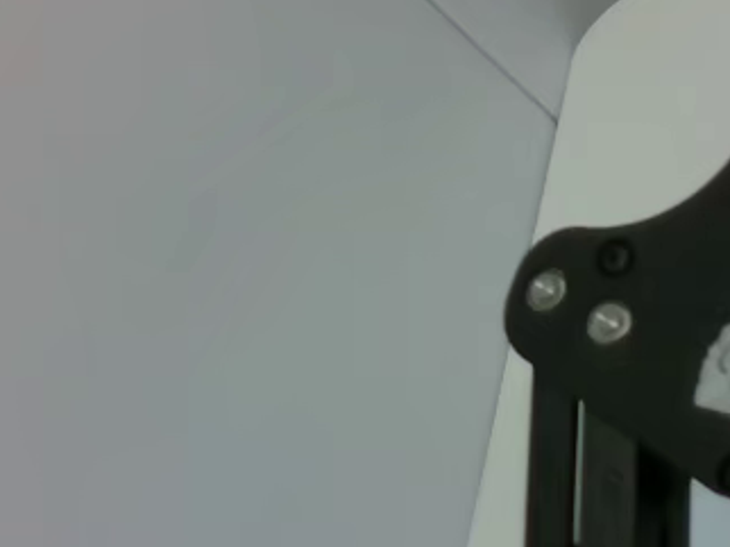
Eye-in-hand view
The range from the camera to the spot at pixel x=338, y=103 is 22 inches.
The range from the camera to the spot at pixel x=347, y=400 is 20 inches.
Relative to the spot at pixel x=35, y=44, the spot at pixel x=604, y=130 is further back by 7 inches.
